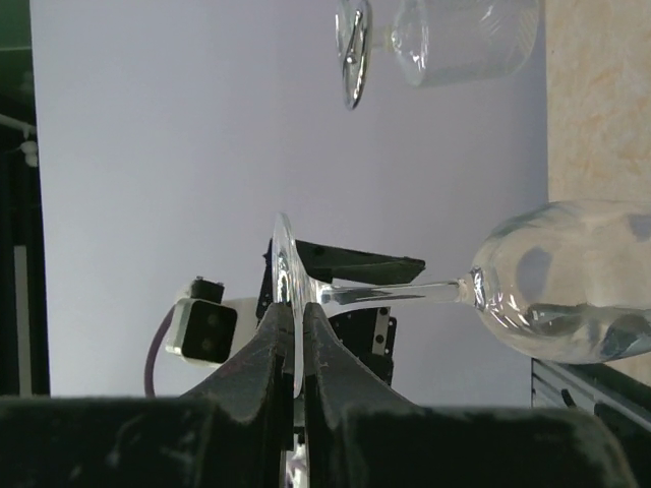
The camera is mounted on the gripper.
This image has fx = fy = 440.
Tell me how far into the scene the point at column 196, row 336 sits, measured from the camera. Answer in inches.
11.9

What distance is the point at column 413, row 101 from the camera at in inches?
31.4

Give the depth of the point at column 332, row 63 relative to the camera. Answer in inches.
31.4

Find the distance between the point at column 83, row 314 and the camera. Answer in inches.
32.8

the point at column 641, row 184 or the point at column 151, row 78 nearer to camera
point at column 641, row 184

